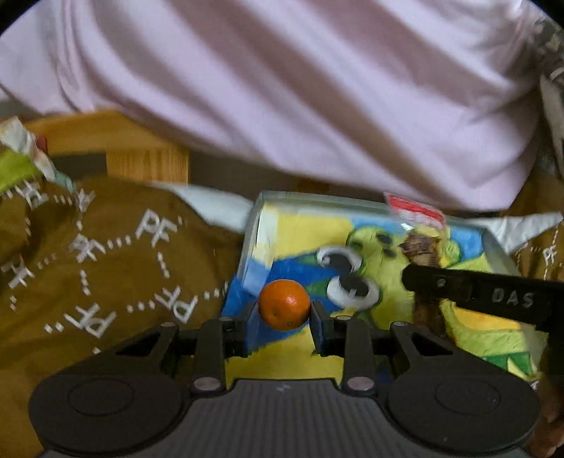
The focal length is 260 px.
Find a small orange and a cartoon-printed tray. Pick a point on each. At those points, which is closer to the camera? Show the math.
Small orange: at (284, 304), depth ≈ 13.8 cm
Cartoon-printed tray: at (496, 248), depth ≈ 28.9 cm
Comparison: 13.8 < 28.9
Answer: small orange
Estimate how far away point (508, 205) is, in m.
0.37
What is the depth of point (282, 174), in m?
0.33
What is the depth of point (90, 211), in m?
0.20
